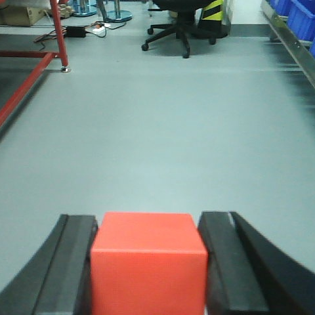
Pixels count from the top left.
The vector from the magnetic block seen at <149, 262> to the surface at <61, 179> has a length of 153.4 centimeters.
Measured from the camera, the surface at <92, 38> sits behind the surface at <235, 249> by 283.9 centimeters.
In this image, the depth of the surface at <143, 271> is roughly 9.8 centimeters.
Looking at the surface at <61, 179> and the surface at <279, 255>, the one further back is the surface at <61, 179>.
